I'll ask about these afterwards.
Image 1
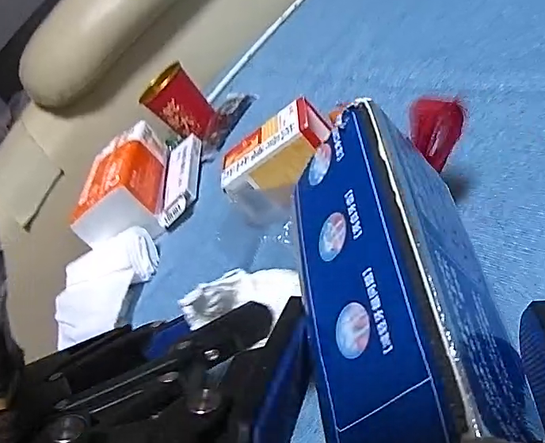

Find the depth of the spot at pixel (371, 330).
9.9 centimetres
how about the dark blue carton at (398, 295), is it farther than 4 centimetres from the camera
yep
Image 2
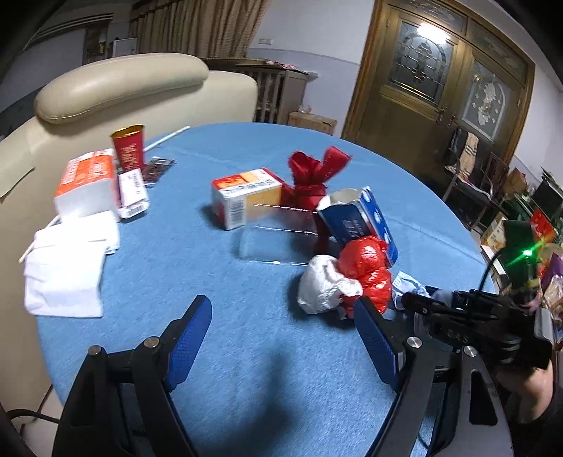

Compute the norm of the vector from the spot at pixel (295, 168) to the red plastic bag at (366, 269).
15.1 centimetres
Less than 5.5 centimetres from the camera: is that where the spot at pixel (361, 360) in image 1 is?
nope
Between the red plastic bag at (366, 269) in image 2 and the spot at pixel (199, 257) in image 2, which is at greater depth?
the spot at pixel (199, 257) in image 2
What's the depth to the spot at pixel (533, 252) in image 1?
20.3 centimetres
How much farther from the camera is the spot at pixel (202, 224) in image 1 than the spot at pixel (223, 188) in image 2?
20.7 centimetres
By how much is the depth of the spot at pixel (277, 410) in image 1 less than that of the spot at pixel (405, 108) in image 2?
171.2 centimetres
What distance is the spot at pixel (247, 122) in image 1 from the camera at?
51.8 centimetres
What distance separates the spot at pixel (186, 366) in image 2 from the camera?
7.2 centimetres
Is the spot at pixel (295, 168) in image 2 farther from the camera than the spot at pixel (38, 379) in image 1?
yep
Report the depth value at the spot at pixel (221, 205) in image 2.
24.5 centimetres
